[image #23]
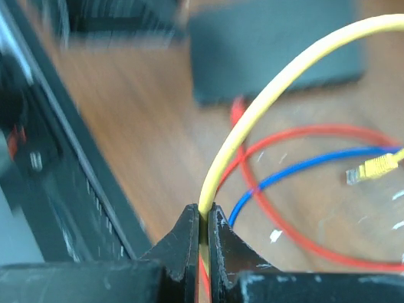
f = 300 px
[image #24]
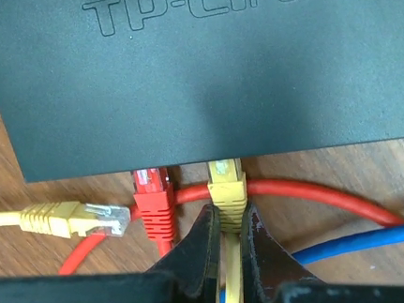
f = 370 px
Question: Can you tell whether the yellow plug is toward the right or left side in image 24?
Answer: left

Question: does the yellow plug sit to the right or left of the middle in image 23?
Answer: right

